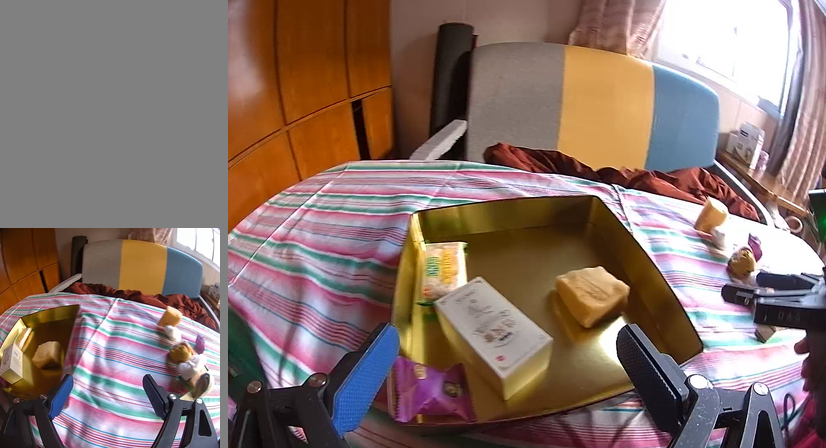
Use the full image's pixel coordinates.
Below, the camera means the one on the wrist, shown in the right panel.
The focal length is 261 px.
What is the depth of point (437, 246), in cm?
33.1
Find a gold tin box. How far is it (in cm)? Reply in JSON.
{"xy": [509, 212], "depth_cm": 37.4}
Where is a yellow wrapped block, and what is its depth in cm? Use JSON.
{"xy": [591, 295], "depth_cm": 25.1}
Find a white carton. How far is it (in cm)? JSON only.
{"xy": [494, 331], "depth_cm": 19.8}
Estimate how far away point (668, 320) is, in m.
0.237
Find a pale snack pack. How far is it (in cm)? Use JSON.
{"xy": [443, 269], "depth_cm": 29.8}
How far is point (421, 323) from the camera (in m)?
0.264
